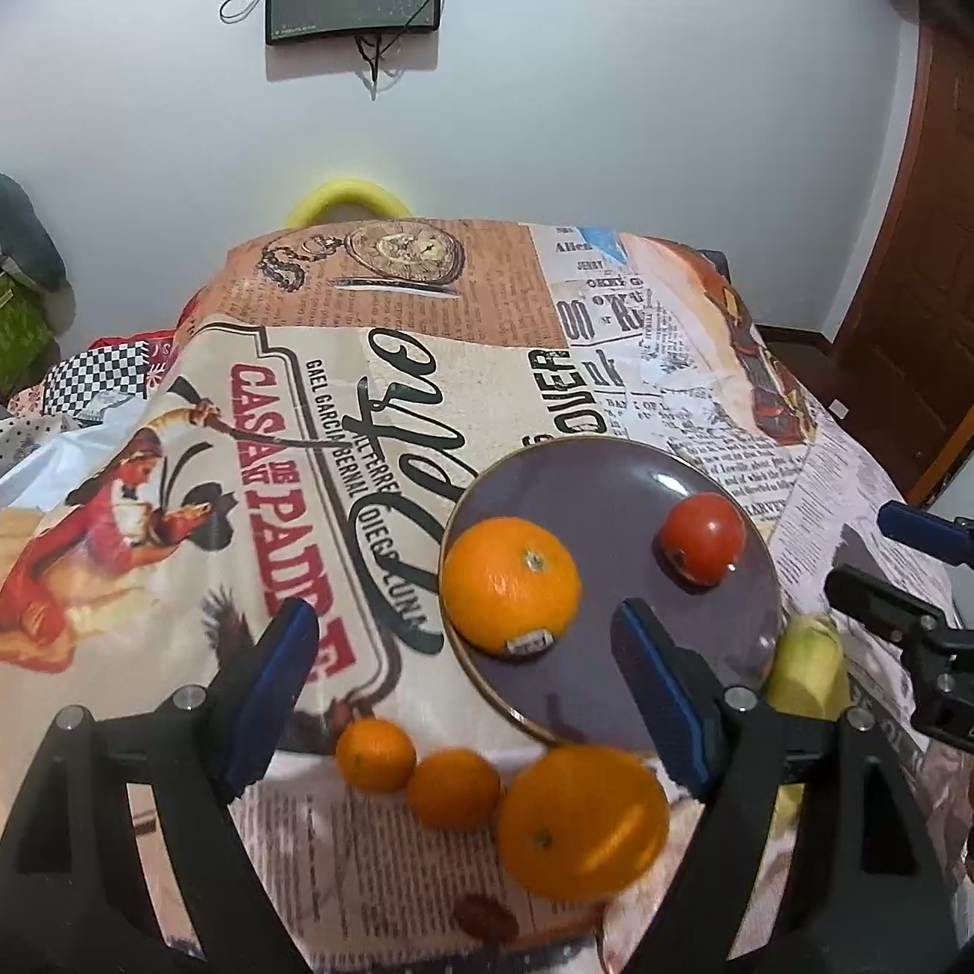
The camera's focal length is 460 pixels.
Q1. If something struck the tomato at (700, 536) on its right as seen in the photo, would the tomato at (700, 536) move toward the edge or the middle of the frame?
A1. the middle

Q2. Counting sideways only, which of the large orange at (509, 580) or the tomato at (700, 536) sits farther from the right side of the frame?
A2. the large orange

